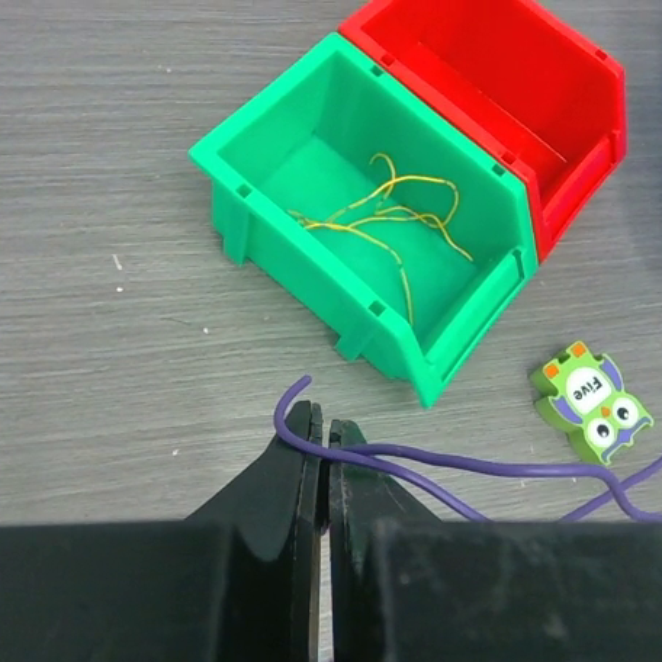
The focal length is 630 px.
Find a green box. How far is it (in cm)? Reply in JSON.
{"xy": [285, 156], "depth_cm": 40.3}
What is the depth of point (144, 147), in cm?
39.8
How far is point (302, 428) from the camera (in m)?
0.126
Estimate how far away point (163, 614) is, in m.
0.031
